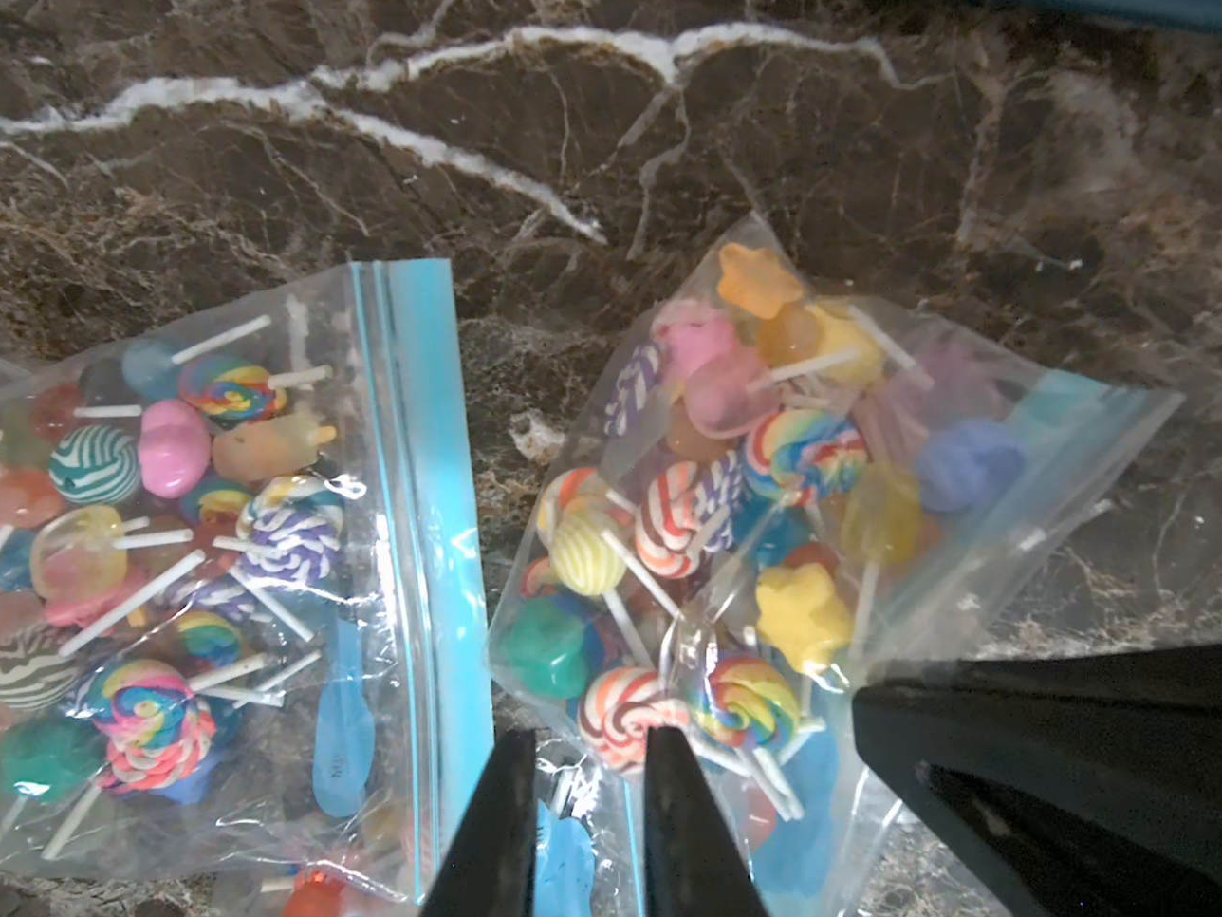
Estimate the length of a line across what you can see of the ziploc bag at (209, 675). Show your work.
True size ≈ 13.3 cm
Opposite edges: (172, 324), (229, 866)
Size in pixels = sqrt((229 - 172)^2 + (866 - 324)^2) = 545 px
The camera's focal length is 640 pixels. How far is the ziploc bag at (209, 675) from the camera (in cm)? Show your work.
Depth = focal length * true size / size in pixels = 640 * 13.3 / 545 = 15.6 cm
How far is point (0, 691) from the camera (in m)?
0.16
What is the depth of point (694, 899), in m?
0.07
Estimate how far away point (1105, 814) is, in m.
0.09
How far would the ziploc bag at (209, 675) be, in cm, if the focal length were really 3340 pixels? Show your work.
Depth = focal length * true size / size in pixels = 3340 * 13.3 / 545 = 81.5 cm
